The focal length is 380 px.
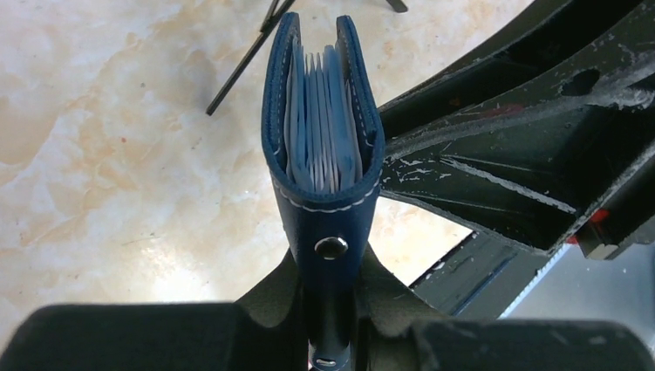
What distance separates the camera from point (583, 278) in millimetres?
550

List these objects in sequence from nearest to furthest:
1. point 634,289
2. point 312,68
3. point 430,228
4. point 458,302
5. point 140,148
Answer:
point 312,68 → point 140,148 → point 430,228 → point 458,302 → point 634,289

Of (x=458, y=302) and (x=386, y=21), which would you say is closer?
(x=386, y=21)

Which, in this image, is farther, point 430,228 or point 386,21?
point 430,228

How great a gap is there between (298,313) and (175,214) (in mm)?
187

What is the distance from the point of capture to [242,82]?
25.3 centimetres

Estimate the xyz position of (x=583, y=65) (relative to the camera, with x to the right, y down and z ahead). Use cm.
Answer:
(6.7, -3.1, 9.6)

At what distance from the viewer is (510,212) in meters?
0.138

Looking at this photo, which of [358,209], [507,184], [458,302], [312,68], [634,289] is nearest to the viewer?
[358,209]

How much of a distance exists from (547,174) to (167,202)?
20.6cm

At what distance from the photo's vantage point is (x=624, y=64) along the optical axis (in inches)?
3.46

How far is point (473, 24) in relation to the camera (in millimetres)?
370

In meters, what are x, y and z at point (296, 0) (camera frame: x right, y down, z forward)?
(-0.021, -0.131, 0.268)

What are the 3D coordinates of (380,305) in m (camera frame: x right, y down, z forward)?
(0.011, 0.025, 0.079)

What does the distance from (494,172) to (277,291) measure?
3.21 inches

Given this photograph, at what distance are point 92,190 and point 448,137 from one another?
0.643ft

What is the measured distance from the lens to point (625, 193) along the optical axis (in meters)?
0.119

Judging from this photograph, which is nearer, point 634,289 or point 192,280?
point 192,280

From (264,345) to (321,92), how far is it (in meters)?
0.064

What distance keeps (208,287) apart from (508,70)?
219 mm

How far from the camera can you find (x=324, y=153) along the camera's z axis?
3.12 inches

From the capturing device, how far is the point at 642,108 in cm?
9.8

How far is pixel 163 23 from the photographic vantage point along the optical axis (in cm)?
22.4
